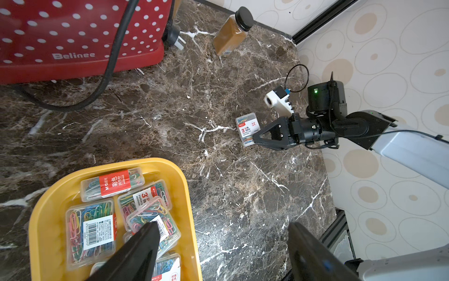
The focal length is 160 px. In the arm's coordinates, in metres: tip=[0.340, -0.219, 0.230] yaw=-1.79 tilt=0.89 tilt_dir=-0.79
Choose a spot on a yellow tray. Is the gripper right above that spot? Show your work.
Yellow tray: pixel (61, 197)
Going straight down, the gripper lands at: (159, 201)
Offset right in the picture ~ -0.107 m
Offset up in the picture ~ 0.011 m
Picture right, in the arm's axes = (cos(yaw), sin(yaw)) = (cos(-1.79), sin(-1.79)) = (-0.217, -0.976)
Picture up, in the arm's axes = (-sin(yaw), cos(yaw)) = (0.976, -0.217)
Move = offset right * picture right + offset up * picture up = -0.107 * (-0.217, -0.976) + 0.011 * (0.976, -0.217) = (0.034, 0.102) m
New position = tip + move = (0.340, -0.219) + (0.034, 0.102) = (0.374, -0.117) m
Distance to move = sqrt(0.034**2 + 0.102**2) = 0.108 m
Lined up (within 0.02 m)? 0.108 >= 0.02, so no
